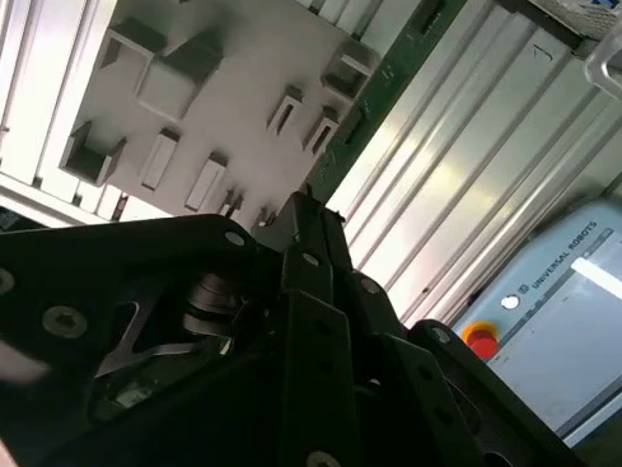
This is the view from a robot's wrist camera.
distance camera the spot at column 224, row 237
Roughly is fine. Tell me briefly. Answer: Roughly 114 millimetres.
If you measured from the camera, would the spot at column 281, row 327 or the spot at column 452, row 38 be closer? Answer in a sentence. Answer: That would be the spot at column 281, row 327.
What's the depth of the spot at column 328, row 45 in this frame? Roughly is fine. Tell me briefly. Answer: Around 412 millimetres.
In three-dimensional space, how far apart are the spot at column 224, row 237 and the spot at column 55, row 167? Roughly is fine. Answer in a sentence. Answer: I'd say 414 millimetres.
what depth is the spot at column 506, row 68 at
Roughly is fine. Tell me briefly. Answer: Approximately 431 millimetres.
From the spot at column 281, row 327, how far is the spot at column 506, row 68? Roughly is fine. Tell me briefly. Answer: Straight line: 407 millimetres.
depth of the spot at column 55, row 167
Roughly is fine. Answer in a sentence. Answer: That's 459 millimetres.
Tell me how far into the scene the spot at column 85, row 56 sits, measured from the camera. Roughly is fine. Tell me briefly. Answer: Looks like 414 millimetres.
